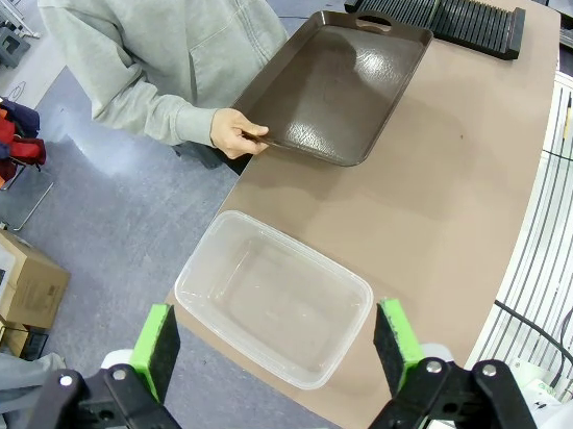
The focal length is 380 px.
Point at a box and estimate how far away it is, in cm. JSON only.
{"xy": [273, 298], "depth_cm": 72.5}
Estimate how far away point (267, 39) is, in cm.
80.1
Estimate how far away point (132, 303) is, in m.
1.78
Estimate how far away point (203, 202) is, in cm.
189.5
